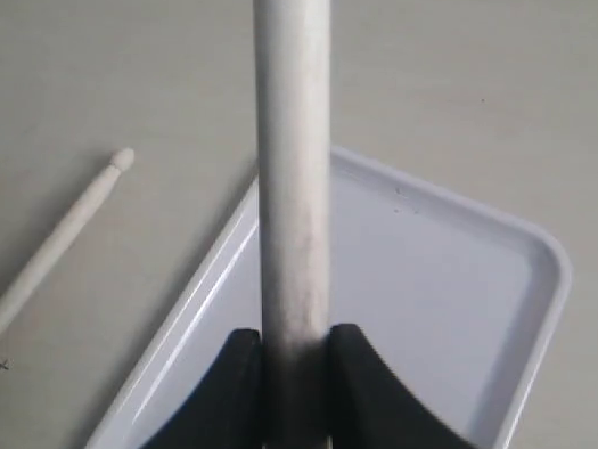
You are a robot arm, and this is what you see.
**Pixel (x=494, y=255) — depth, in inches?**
13.3 in

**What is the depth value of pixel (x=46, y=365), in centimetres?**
34.1 cm

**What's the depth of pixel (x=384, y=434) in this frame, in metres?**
0.077 m

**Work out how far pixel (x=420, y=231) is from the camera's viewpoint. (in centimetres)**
34.9 cm

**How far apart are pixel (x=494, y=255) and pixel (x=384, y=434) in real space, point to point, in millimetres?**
280 mm

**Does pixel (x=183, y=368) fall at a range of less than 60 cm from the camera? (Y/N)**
Y

